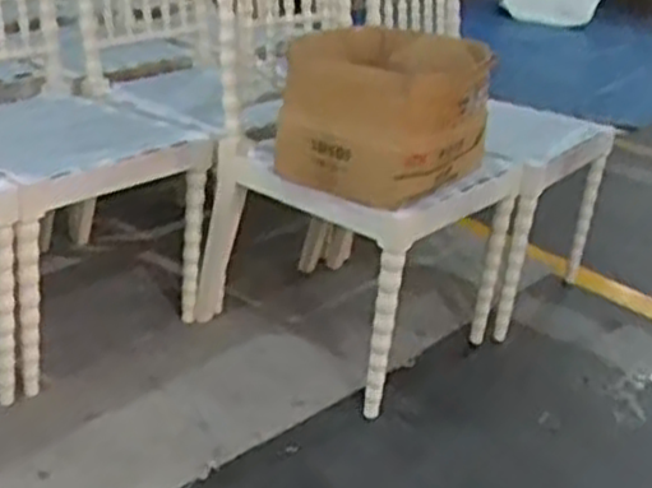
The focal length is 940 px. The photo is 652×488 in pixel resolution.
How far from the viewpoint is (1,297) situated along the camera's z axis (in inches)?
66.43

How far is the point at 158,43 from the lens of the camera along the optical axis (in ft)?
7.65

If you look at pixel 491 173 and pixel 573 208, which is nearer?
pixel 491 173

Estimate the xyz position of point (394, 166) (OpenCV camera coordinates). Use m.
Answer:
(0.122, -0.138, 1.674)

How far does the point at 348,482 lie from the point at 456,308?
709 mm

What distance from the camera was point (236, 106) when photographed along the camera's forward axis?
1.86 metres

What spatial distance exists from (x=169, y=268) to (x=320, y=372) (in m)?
0.50

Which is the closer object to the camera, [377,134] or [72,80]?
[377,134]

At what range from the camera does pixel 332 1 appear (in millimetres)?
2050

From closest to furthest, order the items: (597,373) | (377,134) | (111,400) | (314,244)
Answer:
(377,134)
(111,400)
(597,373)
(314,244)

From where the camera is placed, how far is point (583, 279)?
247.6cm

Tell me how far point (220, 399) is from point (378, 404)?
0.32 m

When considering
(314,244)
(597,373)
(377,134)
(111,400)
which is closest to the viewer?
(377,134)

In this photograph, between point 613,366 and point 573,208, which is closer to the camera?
point 613,366

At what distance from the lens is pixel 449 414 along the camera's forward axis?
1915mm

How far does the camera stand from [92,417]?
1.69 meters

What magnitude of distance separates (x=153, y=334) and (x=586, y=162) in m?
1.11

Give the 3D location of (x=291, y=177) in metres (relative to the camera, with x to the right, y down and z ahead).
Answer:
(-0.065, -0.126, 1.793)

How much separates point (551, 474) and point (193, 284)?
852 mm

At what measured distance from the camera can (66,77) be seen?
2.14 metres

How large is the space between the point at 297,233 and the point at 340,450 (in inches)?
26.95

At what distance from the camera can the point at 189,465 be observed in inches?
63.89

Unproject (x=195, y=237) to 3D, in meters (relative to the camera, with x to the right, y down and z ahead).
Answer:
(-0.281, -0.014, 2.042)
